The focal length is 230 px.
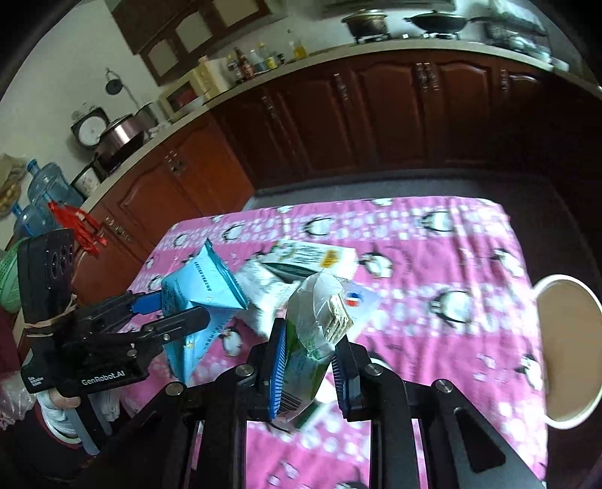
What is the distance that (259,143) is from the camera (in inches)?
48.36

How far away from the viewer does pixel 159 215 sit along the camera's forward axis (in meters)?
0.90

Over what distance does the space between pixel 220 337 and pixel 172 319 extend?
0.18m

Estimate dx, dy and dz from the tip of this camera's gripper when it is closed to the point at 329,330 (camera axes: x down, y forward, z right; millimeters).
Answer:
(-9, -30, 10)

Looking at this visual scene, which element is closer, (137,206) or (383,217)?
(383,217)

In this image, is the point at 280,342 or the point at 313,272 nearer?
the point at 280,342

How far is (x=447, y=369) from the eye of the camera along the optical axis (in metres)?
0.18

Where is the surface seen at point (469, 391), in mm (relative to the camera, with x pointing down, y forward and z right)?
(117, 156, 158)

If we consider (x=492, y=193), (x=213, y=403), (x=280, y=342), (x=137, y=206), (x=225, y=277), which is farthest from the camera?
(x=492, y=193)

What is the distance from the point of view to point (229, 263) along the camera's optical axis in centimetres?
41.1

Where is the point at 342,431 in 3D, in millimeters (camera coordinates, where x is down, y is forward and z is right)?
(157, 181, 38)

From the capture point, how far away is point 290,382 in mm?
115

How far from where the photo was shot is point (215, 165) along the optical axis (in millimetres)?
1190

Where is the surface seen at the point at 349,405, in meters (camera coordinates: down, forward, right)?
(0.047, 0.069, 0.016)

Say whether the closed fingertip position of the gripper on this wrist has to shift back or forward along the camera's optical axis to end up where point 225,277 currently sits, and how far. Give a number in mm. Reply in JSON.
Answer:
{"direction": "forward", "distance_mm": 51}

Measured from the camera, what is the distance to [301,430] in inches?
7.59

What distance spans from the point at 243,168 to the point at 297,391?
1.54 metres

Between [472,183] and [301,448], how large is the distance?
140.3 cm

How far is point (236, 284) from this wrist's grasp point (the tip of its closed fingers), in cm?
7.5

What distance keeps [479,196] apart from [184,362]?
1.35 metres

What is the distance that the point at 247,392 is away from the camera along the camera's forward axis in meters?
0.07

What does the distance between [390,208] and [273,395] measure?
34.1 centimetres

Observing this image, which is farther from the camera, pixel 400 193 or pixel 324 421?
pixel 400 193

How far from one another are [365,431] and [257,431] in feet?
0.37

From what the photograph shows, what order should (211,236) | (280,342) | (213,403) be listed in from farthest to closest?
1. (211,236)
2. (280,342)
3. (213,403)

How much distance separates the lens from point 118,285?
724mm

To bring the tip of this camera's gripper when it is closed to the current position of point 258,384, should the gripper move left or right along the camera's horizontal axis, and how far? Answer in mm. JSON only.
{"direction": "left", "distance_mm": 17}
